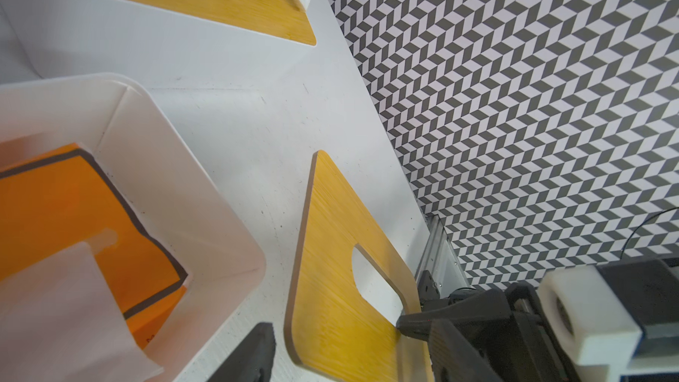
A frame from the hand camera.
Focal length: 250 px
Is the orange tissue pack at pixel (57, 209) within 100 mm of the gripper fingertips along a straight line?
No
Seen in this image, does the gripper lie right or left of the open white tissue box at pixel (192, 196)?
Right
